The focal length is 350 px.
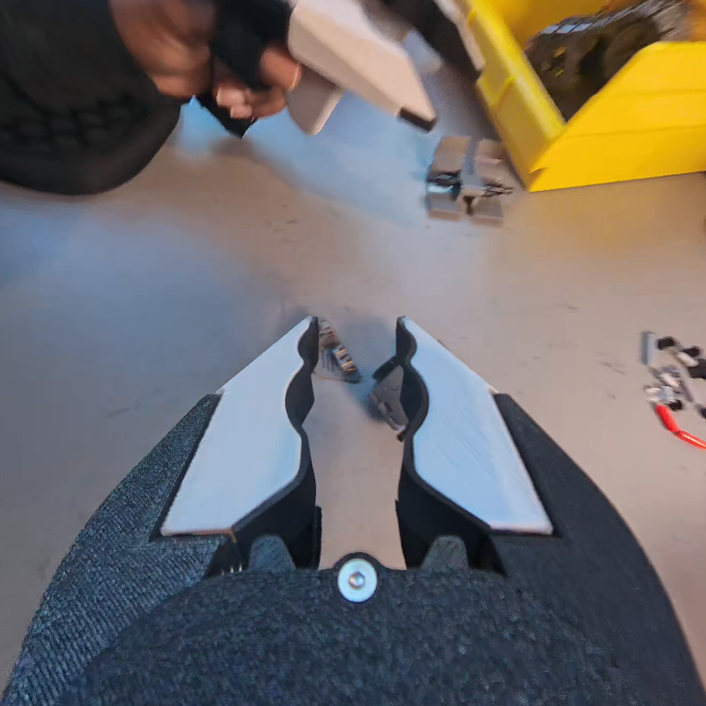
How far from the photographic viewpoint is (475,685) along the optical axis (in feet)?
0.136

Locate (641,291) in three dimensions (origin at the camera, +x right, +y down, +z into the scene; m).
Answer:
(0.205, -0.044, 0.242)

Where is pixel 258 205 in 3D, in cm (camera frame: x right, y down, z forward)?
(-6.3, -10.0, 23.9)

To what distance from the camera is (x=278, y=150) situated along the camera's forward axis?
25.8 centimetres

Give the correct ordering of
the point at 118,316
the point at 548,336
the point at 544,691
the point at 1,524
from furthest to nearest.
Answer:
the point at 548,336
the point at 118,316
the point at 1,524
the point at 544,691

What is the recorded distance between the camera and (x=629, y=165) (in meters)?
0.259

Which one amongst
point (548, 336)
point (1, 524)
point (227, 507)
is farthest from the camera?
point (548, 336)

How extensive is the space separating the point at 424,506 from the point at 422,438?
1.5cm

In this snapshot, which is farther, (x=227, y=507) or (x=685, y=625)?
(x=685, y=625)

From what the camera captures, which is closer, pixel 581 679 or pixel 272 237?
pixel 581 679

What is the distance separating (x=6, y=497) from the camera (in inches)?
6.42

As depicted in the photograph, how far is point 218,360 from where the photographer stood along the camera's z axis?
19.7cm

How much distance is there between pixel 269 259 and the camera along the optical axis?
0.224 metres

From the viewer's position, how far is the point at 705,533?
7.26 inches

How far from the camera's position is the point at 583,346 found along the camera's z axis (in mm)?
221

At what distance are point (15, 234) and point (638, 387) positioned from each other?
39.1 cm

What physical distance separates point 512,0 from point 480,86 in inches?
4.92

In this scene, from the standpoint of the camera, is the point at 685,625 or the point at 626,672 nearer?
the point at 626,672

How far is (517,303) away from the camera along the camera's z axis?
0.752 ft

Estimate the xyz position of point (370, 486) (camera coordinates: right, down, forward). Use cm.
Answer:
(0.9, 6.9, 17.9)

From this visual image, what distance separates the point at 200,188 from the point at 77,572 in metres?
0.241

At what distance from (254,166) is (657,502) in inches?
12.93
